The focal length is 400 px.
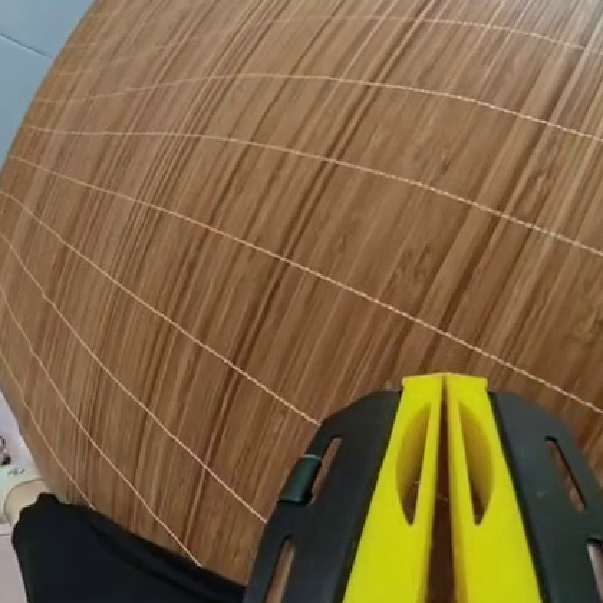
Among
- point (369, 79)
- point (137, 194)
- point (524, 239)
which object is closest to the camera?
point (524, 239)

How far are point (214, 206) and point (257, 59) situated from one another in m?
0.149

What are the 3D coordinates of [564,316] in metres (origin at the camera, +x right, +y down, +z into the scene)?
(0.125, 0.003, 0.168)

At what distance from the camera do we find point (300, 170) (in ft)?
0.950

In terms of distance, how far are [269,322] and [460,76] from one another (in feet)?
0.662

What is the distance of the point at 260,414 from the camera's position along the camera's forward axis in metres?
0.268

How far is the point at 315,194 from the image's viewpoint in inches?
10.88

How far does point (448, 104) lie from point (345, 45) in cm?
11.9

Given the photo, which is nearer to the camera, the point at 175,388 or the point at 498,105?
the point at 498,105

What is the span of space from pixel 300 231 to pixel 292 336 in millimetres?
70

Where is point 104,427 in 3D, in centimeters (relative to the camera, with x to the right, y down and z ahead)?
(-20.7, 11.3, 39.0)

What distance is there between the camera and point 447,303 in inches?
8.13

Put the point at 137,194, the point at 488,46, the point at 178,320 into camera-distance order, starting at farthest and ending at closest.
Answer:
the point at 137,194, the point at 178,320, the point at 488,46

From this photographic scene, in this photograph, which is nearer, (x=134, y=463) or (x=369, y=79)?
(x=369, y=79)

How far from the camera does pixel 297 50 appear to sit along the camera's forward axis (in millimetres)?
329

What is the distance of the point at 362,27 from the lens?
294mm

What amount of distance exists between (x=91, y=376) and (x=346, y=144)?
343mm

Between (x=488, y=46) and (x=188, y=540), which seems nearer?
(x=488, y=46)

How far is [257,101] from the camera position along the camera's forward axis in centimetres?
34.0

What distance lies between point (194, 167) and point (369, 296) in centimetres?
22.6

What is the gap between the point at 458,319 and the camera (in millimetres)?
201

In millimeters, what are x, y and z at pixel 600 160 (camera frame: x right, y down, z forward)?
(149, -85, 171)

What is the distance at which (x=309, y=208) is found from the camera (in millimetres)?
277
